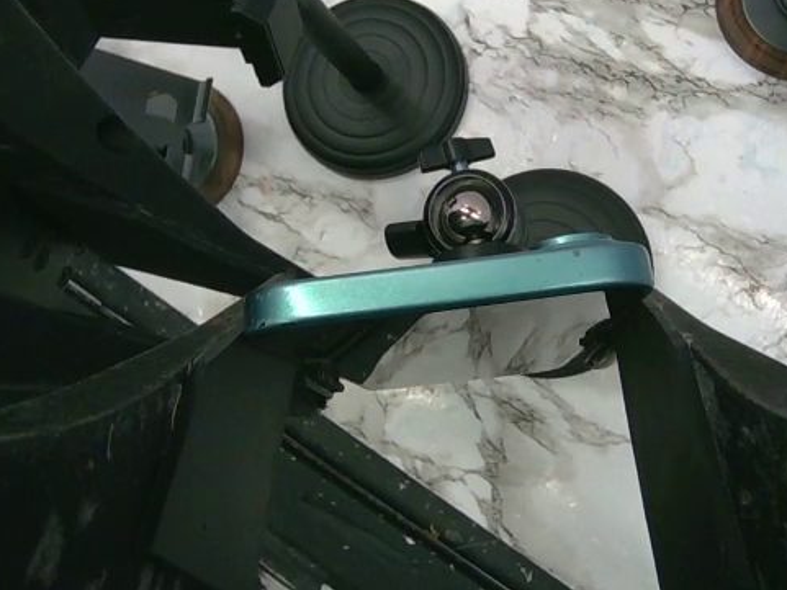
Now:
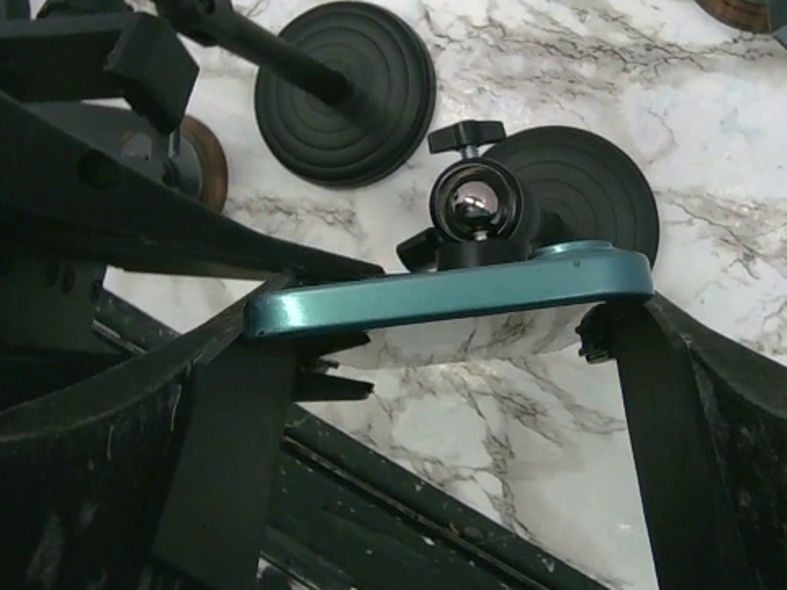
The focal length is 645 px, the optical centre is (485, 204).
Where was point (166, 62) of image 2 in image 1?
[283, 13]
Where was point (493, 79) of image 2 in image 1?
[525, 89]
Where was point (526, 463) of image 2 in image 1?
[517, 468]
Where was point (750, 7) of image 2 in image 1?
[777, 54]
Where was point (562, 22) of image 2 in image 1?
[598, 44]
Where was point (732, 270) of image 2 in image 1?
[737, 299]
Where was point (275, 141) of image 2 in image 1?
[300, 121]
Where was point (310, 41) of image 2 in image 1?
[350, 29]
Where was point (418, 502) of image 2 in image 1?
[399, 501]
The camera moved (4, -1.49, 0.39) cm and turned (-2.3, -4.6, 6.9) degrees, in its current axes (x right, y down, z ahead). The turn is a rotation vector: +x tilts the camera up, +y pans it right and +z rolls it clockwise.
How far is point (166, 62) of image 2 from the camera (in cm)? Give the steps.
Same point in image 1: (283, 13)
Lens distortion: small
With the camera's turn undone = (283, 13) rotated by (2.3, 4.6, -6.9) degrees = (314, 12)
Shift in x = 314 - 166 = 148 px
Pixels from centre = 314 - 485 = -171 px
Depth = (focal length * move right - pixels from centre * move ahead) / shift = (645 * 4 - (-171) * 0.39) / 148 = (2580 - (-66.69)) / 148 = 2646.69 / 148 = 17.9 cm
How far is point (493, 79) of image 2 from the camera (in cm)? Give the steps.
Same point in image 1: (525, 89)
Lens distortion: small
With the camera's turn undone = (525, 89) rotated by (2.3, 4.6, -6.9) degrees = (562, 54)
Shift in x = 562 - 493 = 69 px
Pixels from centre = 562 - 485 = 77 px
Depth = (focal length * move right - pixels from centre * move ahead) / shift = (645 * 4 - 77 * 0.39) / 69 = (2580 - 30.03) / 69 = 2549.97 / 69 = 37.0 cm
